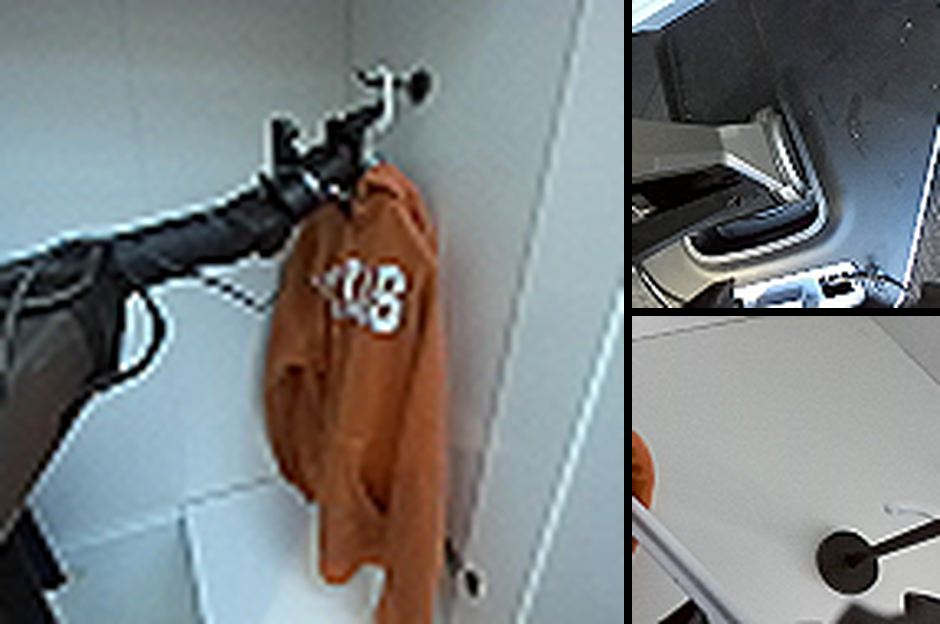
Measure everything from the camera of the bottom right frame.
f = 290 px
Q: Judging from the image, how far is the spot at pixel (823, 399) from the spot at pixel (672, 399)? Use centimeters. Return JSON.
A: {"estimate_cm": 14.3}
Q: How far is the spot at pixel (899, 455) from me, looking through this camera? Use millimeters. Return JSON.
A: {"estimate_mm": 298}
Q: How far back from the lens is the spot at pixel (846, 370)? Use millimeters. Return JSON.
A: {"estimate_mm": 327}
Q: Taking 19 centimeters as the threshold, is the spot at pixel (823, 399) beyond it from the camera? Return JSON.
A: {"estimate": true}
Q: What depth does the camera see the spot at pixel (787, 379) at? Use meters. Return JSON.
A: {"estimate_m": 0.288}
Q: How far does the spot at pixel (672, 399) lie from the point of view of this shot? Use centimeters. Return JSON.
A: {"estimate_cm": 22.8}
